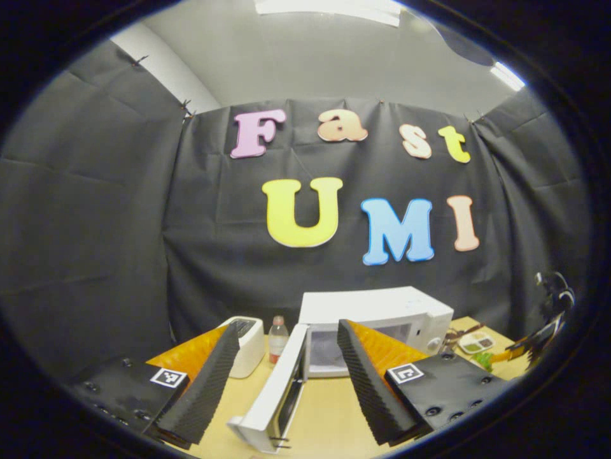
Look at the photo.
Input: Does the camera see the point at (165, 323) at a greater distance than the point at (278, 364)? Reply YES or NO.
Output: YES.
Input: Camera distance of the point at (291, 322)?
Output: 780mm.
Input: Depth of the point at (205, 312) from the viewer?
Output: 796mm.
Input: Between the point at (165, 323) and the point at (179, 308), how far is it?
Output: 122mm.
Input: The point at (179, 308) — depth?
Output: 793mm.
